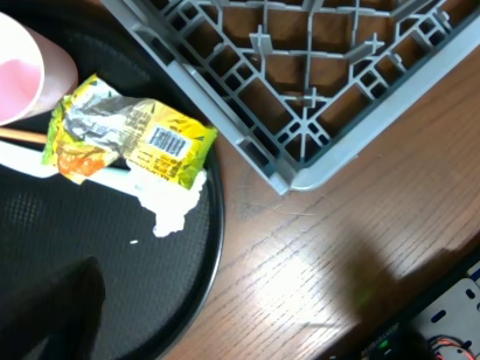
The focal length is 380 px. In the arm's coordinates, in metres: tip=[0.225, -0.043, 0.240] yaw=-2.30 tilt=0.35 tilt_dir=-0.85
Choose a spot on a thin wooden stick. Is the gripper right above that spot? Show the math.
Thin wooden stick: pixel (30, 137)
Going straight down, the gripper lands at: (285, 182)
Offset right in the picture ≈ -0.219 m
Offset up in the picture ≈ 0.024 m
Picture right, in the arm's axes = (cos(yaw), sin(yaw)) = (cos(-2.30), sin(-2.30)) = (-0.666, -0.746)
Picture up, in the arm's axes = (-sin(yaw), cos(yaw)) = (0.746, -0.666)
Move = offset right * picture right + offset up * picture up = -0.219 * (-0.666, -0.746) + 0.024 * (0.746, -0.666) = (0.164, 0.147) m
Target = tip + move = (0.225, -0.043) + (0.164, 0.147) = (0.389, 0.104) m
Length of the move = sqrt(0.164^2 + 0.147^2) = 0.220 m
Lined up (within 0.02 m)? 0.220 >= 0.02, so no
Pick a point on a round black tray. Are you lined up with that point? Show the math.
Round black tray: pixel (14, 223)
Going straight down, the gripper lands at: (285, 182)
Offset right in the picture ≈ -0.243 m
Offset up in the picture ≈ -0.054 m
Picture right, in the arm's axes = (cos(yaw), sin(yaw)) = (cos(-2.30), sin(-2.30)) = (-0.666, -0.746)
Picture up, in the arm's axes = (-sin(yaw), cos(yaw)) = (0.746, -0.666)
Move = offset right * picture right + offset up * picture up = -0.243 * (-0.666, -0.746) + (-0.054) * (0.746, -0.666) = (0.122, 0.217) m
Target = tip + move = (0.225, -0.043) + (0.122, 0.217) = (0.347, 0.174) m
Length of the move = sqrt(0.122^2 + 0.217^2) = 0.249 m
Lined up (within 0.02 m)? 0.249 >= 0.02, so no
